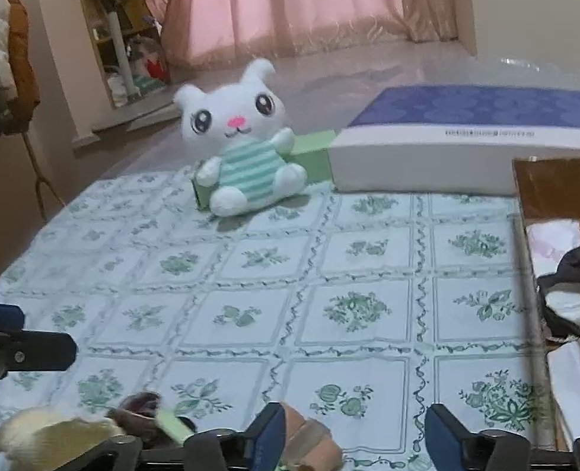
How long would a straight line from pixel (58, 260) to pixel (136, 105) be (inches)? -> 50.0 inches
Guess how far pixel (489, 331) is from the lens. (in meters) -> 0.274 meters
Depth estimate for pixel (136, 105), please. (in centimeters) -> 164.5 centimeters
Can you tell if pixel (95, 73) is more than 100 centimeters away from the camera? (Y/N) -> Y
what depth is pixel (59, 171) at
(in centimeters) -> 155.2 centimeters
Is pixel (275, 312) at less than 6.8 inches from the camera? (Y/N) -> N
